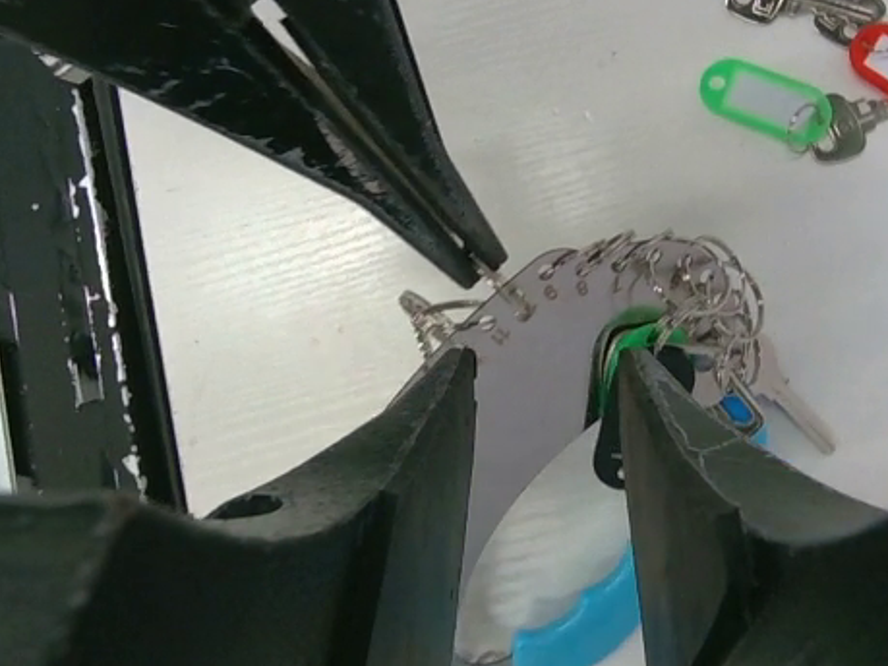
Input: How far is the green tagged key seen at column 770, row 103 from the end effector fingertips?
Output: 0.166 m.
Input: How far off is the silver key seen at column 856, row 119 from the hand's fingertips?
Output: 0.178 m.
